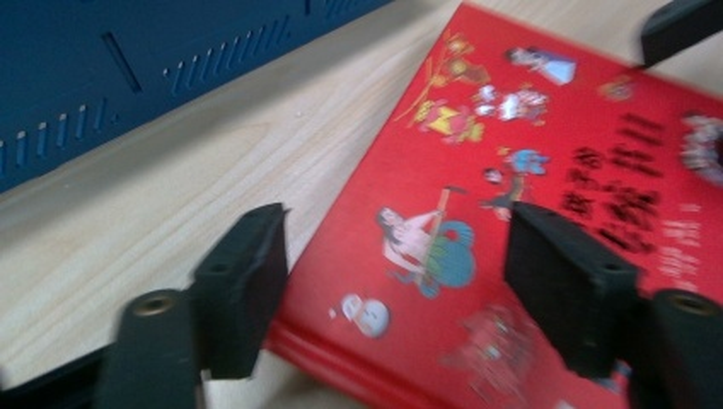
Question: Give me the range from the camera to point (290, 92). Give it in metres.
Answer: 0.171 metres.

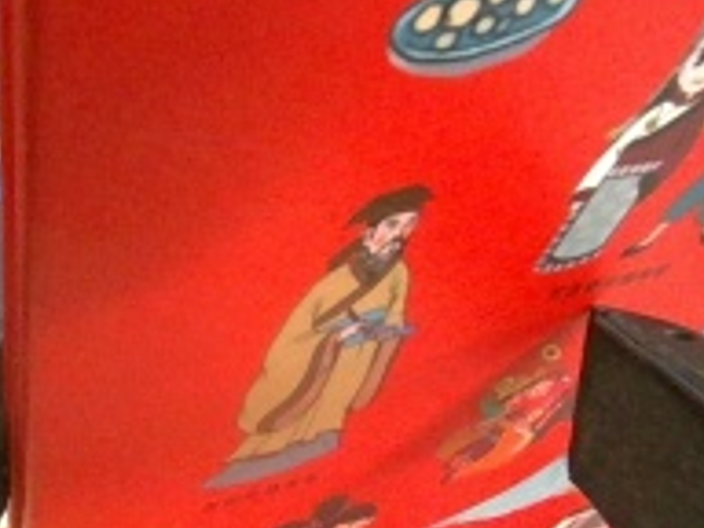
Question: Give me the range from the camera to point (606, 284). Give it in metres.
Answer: 0.104 metres.

